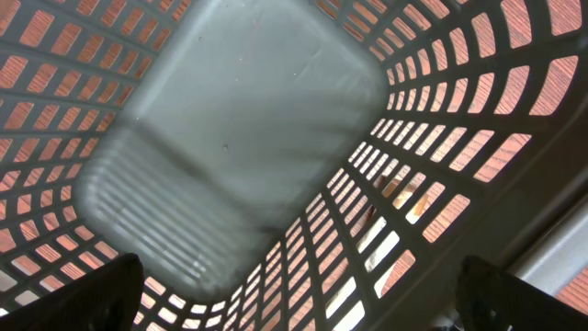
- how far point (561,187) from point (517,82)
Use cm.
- 7.2 cm
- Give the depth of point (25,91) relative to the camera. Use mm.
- 228 mm
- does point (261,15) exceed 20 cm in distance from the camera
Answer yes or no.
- yes
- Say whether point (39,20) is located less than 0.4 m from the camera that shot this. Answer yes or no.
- yes
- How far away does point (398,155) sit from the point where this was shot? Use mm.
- 234 mm
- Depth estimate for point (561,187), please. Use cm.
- 10.1 cm
